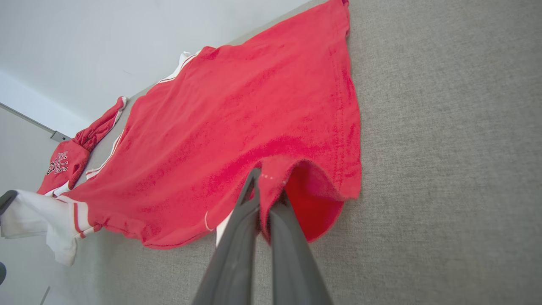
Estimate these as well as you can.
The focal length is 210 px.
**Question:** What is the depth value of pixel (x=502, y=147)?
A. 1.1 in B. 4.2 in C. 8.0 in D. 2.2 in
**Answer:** B.

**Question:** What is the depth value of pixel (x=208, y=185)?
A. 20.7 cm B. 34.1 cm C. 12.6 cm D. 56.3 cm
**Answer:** A.

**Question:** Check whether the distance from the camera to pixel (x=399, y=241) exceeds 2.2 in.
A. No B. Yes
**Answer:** B.

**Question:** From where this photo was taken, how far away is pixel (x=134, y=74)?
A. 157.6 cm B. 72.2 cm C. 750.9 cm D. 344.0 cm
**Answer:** B.

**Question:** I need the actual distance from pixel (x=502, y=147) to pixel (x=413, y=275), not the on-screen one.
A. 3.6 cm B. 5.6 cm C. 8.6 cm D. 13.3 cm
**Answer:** C.

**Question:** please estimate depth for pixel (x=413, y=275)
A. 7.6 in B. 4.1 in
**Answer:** B.

